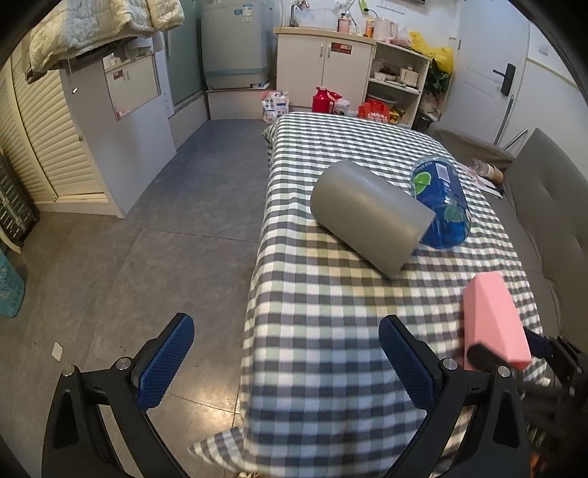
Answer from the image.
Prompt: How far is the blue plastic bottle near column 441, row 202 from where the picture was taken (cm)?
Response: ~17.9 cm

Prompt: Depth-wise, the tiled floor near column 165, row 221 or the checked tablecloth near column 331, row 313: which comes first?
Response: The checked tablecloth

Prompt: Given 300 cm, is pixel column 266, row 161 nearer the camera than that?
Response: Yes

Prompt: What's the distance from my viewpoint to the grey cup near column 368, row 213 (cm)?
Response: ~16.5 cm

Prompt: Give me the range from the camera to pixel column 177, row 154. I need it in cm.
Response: ~129.0 cm

